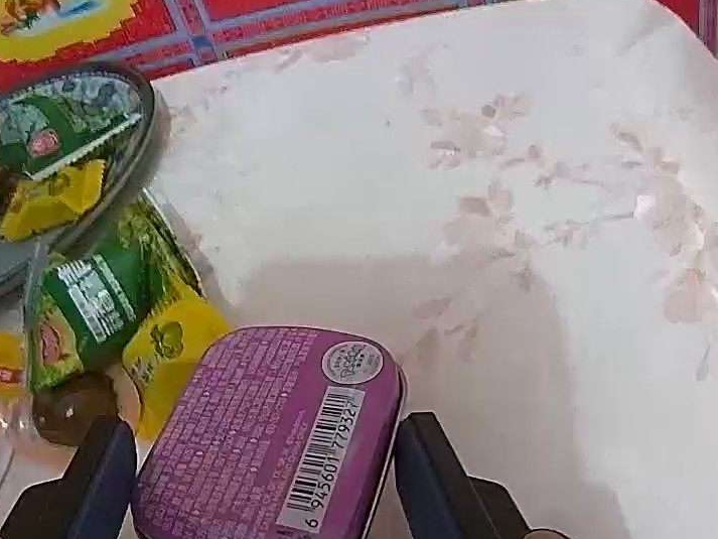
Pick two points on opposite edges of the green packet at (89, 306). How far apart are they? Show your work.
Real size ≈ 5.6 cm
Endpoints: (29, 352), (175, 242)
Size in the image = √((175 − 29)² + (352 − 242)²) = 183 px
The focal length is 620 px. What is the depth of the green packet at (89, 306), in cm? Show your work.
Distance = focal length × real size ÷ size in the image = 620 × 5.6 ÷ 183 = 19.0 cm
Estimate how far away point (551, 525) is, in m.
0.123
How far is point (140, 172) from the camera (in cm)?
26.3
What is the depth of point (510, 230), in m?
0.179
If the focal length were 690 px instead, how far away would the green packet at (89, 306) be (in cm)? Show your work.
Distance = focal length × real size ÷ size in the image = 690 × 5.6 ÷ 183 = 21.1 cm
